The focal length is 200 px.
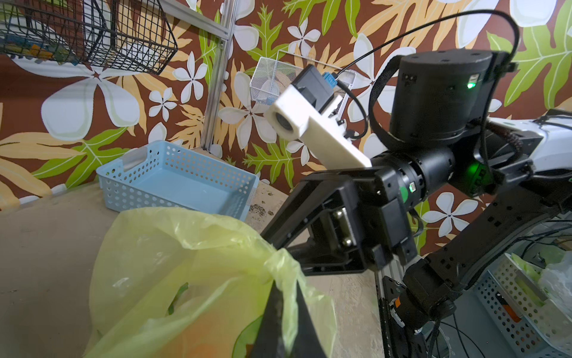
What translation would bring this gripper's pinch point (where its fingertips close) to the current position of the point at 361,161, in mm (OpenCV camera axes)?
(64, -62, 72)

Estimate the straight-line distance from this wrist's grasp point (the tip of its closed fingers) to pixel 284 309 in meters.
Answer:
0.025

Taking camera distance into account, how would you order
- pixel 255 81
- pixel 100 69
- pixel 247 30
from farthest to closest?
pixel 247 30, pixel 255 81, pixel 100 69

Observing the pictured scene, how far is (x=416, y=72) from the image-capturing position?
0.492ft

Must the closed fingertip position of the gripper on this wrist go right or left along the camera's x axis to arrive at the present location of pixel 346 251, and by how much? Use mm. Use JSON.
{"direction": "right", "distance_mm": 43}

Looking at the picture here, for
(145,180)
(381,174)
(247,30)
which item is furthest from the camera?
(247,30)

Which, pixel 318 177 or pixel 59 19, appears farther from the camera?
pixel 59 19

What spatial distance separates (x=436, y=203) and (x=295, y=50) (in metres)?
0.632

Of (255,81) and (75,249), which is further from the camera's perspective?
(255,81)

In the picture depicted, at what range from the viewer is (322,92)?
0.152 meters

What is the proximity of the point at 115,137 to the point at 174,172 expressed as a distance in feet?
0.510

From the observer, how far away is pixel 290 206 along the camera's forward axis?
0.168 meters

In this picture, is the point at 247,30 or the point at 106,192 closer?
the point at 106,192

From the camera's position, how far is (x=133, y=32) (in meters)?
0.436

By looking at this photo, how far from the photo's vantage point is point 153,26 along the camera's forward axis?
467 millimetres

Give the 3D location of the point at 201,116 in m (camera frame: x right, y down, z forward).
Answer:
(-0.319, -0.216, 0.769)

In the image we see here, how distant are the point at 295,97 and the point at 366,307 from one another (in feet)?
1.583

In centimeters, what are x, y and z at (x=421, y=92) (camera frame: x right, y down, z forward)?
(10.3, -6.0, 15.1)

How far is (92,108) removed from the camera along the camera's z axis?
429 mm

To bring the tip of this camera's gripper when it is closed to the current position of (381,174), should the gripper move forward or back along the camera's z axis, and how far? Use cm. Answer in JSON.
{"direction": "forward", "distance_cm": 3.8}

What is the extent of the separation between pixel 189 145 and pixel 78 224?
1.480 ft

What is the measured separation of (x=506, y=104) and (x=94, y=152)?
3.349ft

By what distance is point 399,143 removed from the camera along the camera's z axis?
183mm

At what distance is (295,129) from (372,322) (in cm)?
45.7

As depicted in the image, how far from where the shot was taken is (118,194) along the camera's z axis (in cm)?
39.7

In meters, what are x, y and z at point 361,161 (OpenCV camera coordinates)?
(0.064, -0.012, 0.167)

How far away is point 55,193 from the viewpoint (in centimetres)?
42.7
